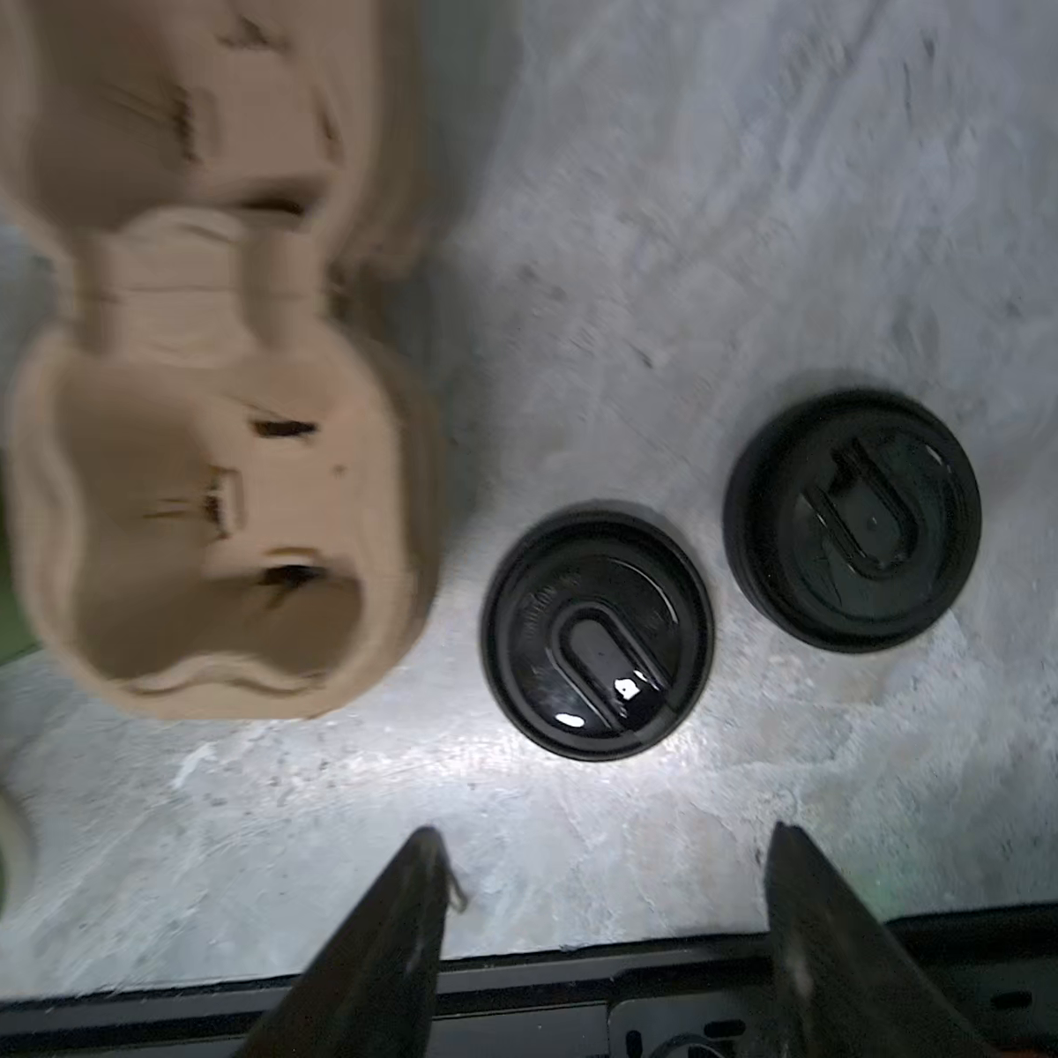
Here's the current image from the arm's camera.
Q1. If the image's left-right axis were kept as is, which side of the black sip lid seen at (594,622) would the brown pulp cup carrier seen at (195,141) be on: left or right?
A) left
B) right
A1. A

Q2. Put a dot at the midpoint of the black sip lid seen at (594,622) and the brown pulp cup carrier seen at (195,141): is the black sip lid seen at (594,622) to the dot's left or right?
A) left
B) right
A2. B

